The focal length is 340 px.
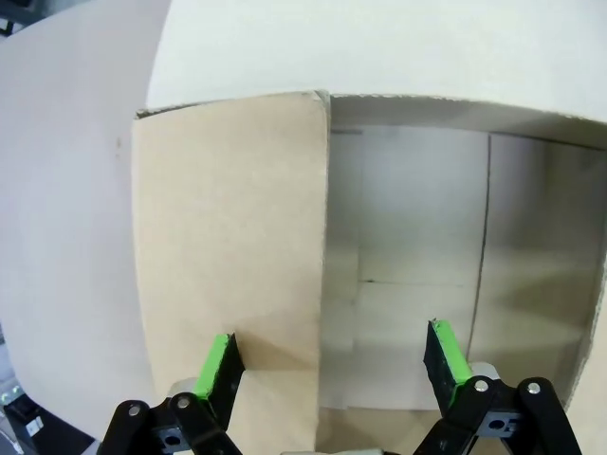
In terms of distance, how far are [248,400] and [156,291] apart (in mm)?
79

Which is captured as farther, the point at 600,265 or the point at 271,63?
the point at 600,265

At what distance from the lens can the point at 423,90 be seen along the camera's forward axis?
0.152 metres

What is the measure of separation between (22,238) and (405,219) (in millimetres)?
463

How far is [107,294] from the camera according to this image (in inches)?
12.87

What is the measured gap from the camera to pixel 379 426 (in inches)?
10.29

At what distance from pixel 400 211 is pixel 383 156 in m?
0.044

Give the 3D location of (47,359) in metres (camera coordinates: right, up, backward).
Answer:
(-0.375, -0.186, -0.380)

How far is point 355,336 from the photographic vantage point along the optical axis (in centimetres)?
27.7

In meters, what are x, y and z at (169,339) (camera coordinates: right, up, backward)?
(-0.078, -0.062, -0.183)

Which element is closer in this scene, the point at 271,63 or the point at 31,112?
the point at 271,63

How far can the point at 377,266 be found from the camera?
0.868ft

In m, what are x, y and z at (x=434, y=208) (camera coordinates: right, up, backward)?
(0.100, 0.019, -0.249)

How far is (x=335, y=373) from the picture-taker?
0.285m

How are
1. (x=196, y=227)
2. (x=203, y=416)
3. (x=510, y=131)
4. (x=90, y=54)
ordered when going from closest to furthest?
1. (x=203, y=416)
2. (x=196, y=227)
3. (x=510, y=131)
4. (x=90, y=54)

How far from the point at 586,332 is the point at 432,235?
189 mm

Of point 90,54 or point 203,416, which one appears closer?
point 203,416

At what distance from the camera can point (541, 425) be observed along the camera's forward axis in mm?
71

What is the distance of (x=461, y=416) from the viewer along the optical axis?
0.271 ft

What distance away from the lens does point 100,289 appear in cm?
32.8

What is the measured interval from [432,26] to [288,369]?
0.186 meters

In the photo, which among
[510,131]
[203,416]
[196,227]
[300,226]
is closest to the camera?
[203,416]

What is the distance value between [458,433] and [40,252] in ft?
1.511
